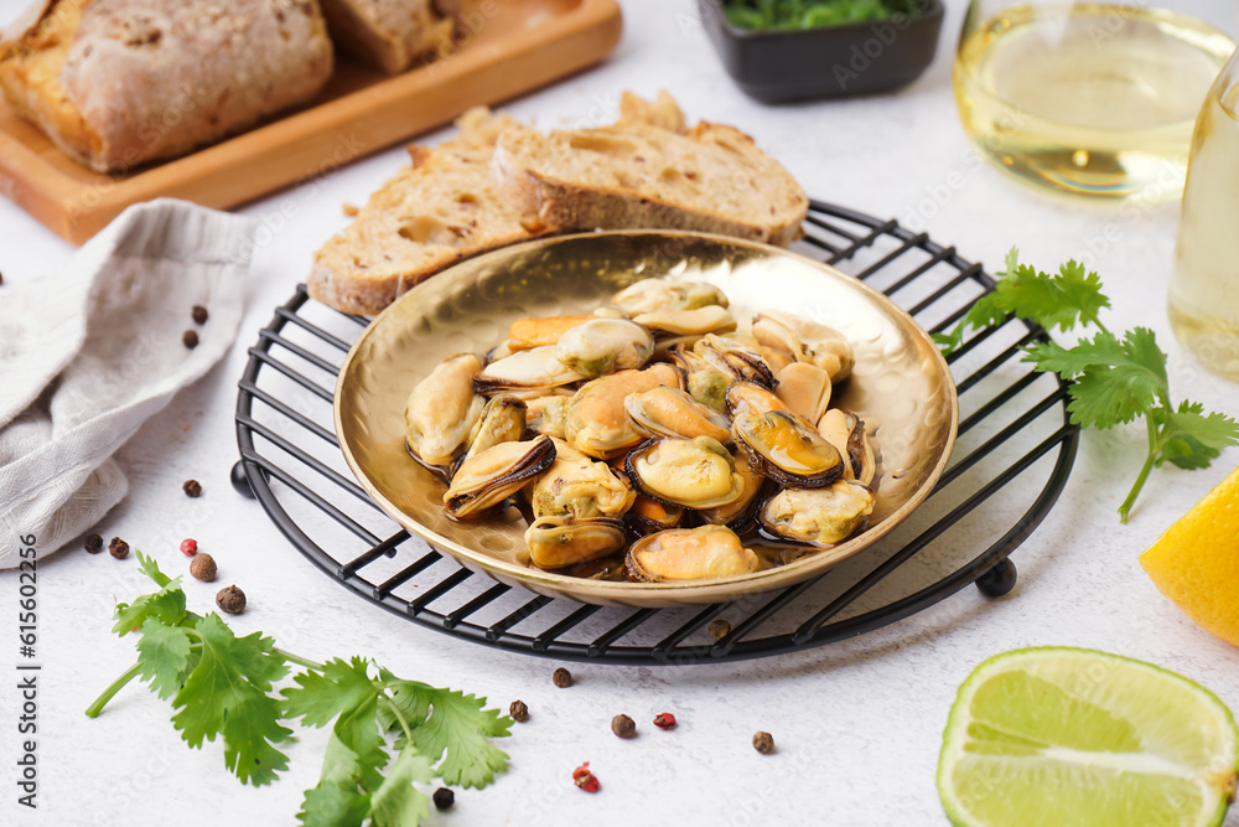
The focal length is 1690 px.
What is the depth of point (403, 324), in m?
0.440
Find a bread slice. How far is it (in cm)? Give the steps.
Location: (652, 177)
Endpoints: (493, 163), (803, 192)
Span in pixels = sqrt((803 - 493)**2 + (192 - 163)**2) = 311 px
Actual span ~ 9.3 cm
Depth = focal length * actual span / span in pixels = 1690 * 9.3 / 311 = 50.5 cm
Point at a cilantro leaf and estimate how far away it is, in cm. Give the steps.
Location: (234, 701)
Endpoints: (212, 613), (255, 785)
Span in pixels = sqrt((255 - 212)**2 + (785 - 613)**2) = 177 px
Actual span ~ 3.8 cm
Depth = focal length * actual span / span in pixels = 1690 * 3.8 / 177 = 36.3 cm
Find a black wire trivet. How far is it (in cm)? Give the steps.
Location: (766, 624)
Endpoints: (245, 494), (1069, 463)
Span in pixels = sqrt((1069 - 245)**2 + (494 - 463)**2) = 825 px
Actual span ~ 20.4 cm
Depth = focal length * actual span / span in pixels = 1690 * 20.4 / 825 = 41.8 cm
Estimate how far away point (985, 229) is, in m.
0.544
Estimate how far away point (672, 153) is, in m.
0.520
